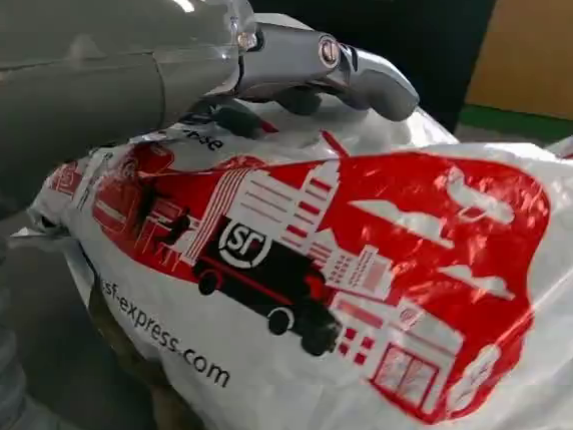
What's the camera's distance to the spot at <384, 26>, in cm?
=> ~20.1 cm
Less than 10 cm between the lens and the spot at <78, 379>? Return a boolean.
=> false
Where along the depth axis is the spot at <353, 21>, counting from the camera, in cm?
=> ~20.6 cm
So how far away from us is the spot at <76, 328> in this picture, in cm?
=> ~23.9 cm
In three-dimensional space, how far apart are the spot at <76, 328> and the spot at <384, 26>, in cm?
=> ~22.4 cm
